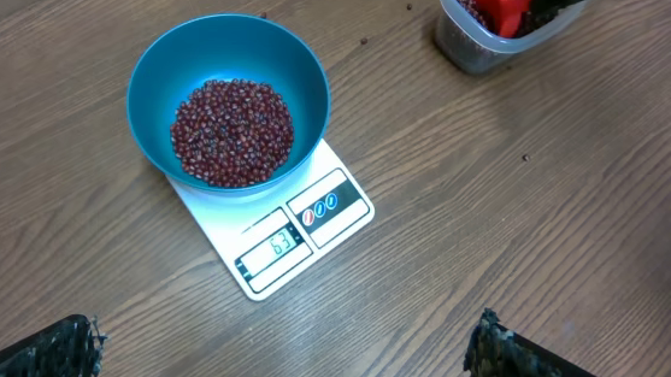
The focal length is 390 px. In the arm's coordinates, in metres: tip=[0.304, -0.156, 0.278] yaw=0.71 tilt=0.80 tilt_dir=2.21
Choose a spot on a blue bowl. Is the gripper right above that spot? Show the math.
Blue bowl: pixel (228, 46)
Going straight down, the gripper lands at: (264, 338)
Gap right in the image: about -0.042 m
Gap up in the image: about 0.262 m
Image right, in the arm's axes = (cos(yaw), sin(yaw)) = (cos(0.71), sin(0.71)) = (0.758, 0.652)
Image up, in the arm's axes = (-sin(yaw), cos(yaw)) = (-0.652, 0.758)
Move = gap right * image right + gap up * image up = -0.042 * (0.758, 0.652) + 0.262 * (-0.652, 0.758) = (-0.203, 0.171) m
New position = tip + move = (0.304, -0.156) + (-0.203, 0.171) = (0.101, 0.015) m
Distance to move = sqrt((-0.203)^2 + 0.171^2) = 0.265 m
Lined up (within 0.02 m)? 0.265 >= 0.02, so no
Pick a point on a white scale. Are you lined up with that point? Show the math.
White scale: pixel (276, 228)
Going straight down, the gripper lands at: (264, 338)
Gap right in the image: about 0.009 m
Gap up in the image: about 0.101 m
Image right, in the arm's axes = (cos(yaw), sin(yaw)) = (cos(0.71), sin(0.71)) = (0.758, 0.652)
Image up, in the arm's axes = (-sin(yaw), cos(yaw)) = (-0.652, 0.758)
Move = gap right * image right + gap up * image up = 0.009 * (0.758, 0.652) + 0.101 * (-0.652, 0.758) = (-0.059, 0.082) m
New position = tip + move = (0.304, -0.156) + (-0.059, 0.082) = (0.245, -0.074) m
Distance to move = sqrt((-0.059)^2 + 0.082^2) = 0.101 m
Lined up (within 0.02 m)? 0.101 >= 0.02, so no
